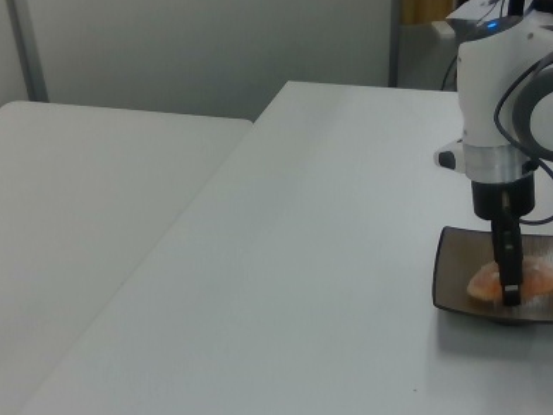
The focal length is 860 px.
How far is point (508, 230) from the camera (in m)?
1.08
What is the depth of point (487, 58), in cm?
97.1
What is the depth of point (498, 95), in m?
0.99
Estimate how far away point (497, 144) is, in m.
1.02
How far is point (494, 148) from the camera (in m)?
1.02
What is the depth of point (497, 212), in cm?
107.0
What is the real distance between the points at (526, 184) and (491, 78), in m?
0.15
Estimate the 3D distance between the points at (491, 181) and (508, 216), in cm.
5.4
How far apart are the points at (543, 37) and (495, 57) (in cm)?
5.7
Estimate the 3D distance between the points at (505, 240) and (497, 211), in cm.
3.9
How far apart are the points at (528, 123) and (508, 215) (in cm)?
17.9
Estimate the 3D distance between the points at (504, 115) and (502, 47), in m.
0.08
